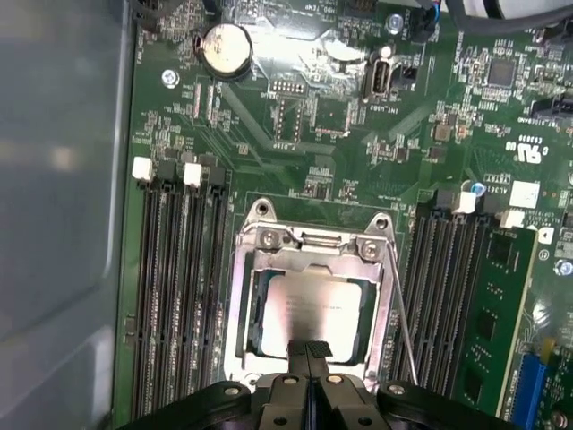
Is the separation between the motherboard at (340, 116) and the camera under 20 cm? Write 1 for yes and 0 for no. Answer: 1
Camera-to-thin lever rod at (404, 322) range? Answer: 17.1 cm
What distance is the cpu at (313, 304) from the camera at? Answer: 16.4 cm
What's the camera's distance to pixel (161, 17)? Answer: 14.1 cm
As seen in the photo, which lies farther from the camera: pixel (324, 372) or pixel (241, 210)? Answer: Pixel (241, 210)
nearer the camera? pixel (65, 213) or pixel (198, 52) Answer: Pixel (65, 213)
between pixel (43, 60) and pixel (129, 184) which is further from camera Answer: Pixel (129, 184)
